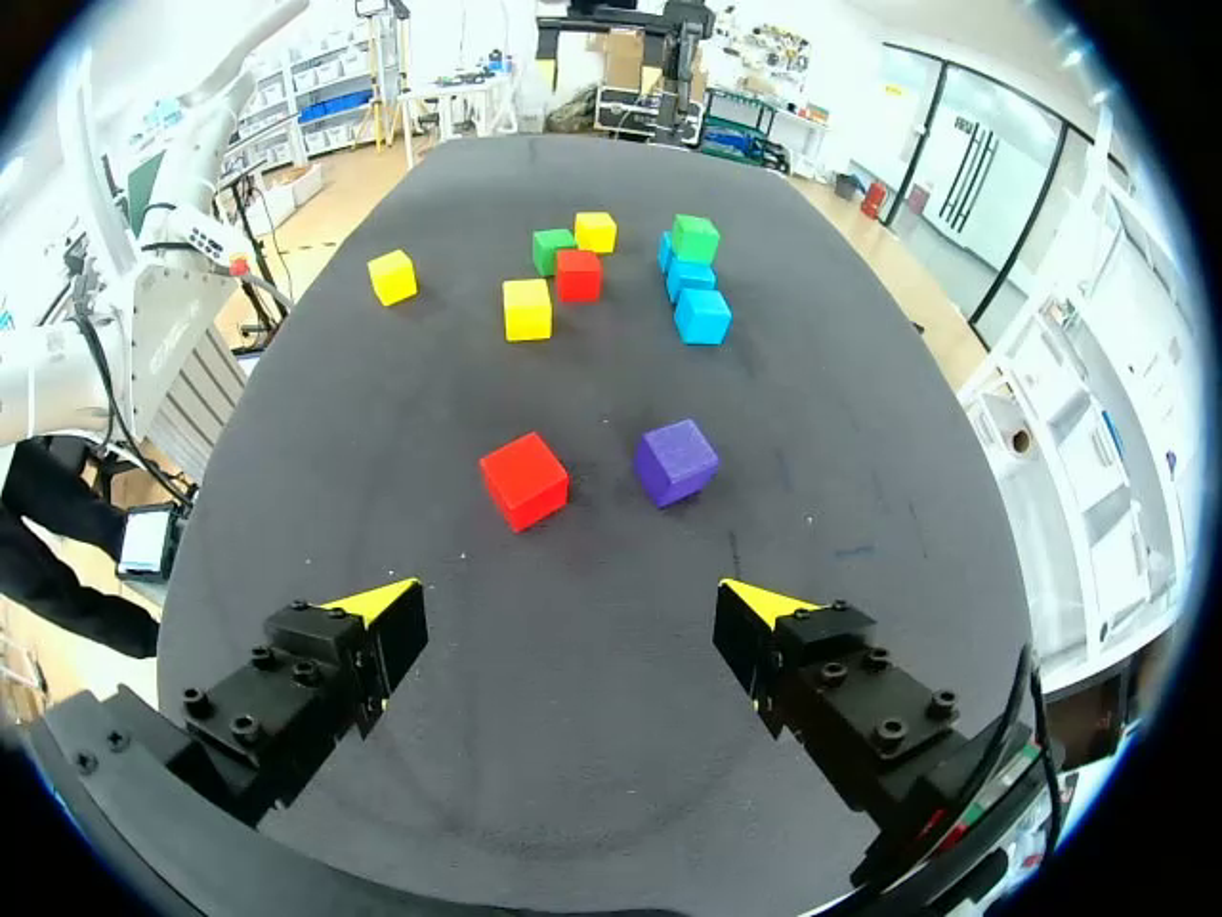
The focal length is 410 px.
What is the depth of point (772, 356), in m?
0.280
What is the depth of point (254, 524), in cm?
17.7
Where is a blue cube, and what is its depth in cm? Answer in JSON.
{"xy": [701, 316], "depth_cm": 26.0}
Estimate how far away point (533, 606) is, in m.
0.174
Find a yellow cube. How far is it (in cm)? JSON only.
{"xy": [392, 272], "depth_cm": 26.4}
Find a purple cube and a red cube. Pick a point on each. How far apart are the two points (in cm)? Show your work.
Purple cube: pixel (676, 463), depth ~ 18.6 cm
Red cube: pixel (524, 476), depth ~ 17.7 cm
Gap in the image plane ~ 7.0 cm
Depth gap = 18.6 - 17.7 = 0.9 cm
Total distance = sqrt(gap in the image plane**2 + depth gap**2) = sqrt(7.0**2 + 0.9**2) = 7.1 cm
